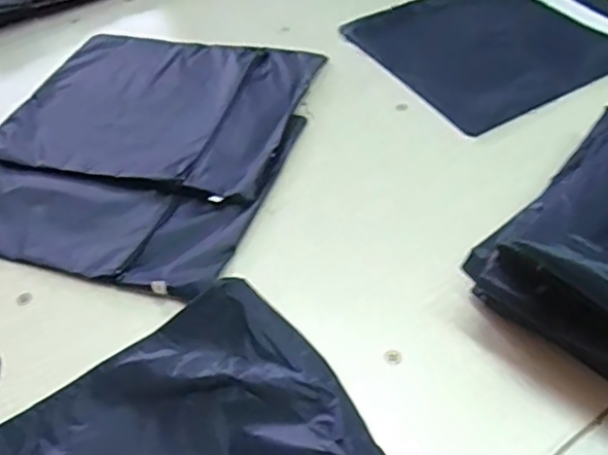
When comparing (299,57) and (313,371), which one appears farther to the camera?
(299,57)

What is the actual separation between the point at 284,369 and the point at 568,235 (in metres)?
0.216

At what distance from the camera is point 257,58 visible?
0.774m

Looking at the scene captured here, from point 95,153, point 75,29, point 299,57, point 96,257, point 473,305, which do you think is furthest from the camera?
point 75,29

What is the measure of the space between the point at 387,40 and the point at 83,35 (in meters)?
0.427

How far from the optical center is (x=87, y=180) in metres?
0.626

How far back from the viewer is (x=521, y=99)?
692mm

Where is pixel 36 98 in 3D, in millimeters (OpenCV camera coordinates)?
(-328, -158, 728)

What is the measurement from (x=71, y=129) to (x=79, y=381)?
13.18 inches

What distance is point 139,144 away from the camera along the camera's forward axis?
662mm

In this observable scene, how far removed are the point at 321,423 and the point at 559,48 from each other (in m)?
0.573

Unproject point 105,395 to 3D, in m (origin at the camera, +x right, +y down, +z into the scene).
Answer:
(-0.150, 0.127, 0.454)

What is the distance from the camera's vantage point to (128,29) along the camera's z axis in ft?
2.927

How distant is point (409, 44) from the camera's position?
30.88 inches

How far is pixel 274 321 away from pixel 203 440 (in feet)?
0.325

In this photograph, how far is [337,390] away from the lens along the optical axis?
420mm

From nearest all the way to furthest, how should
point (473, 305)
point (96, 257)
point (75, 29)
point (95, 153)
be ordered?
point (473, 305), point (96, 257), point (95, 153), point (75, 29)

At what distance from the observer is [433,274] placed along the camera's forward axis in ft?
1.726

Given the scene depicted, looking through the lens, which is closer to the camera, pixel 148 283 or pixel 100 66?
pixel 148 283

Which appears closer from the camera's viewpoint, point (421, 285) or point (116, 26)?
point (421, 285)

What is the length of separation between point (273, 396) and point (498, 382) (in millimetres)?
169

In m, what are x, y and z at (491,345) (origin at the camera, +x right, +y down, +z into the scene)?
(0.146, 0.092, 0.474)

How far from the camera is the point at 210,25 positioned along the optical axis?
0.936 m
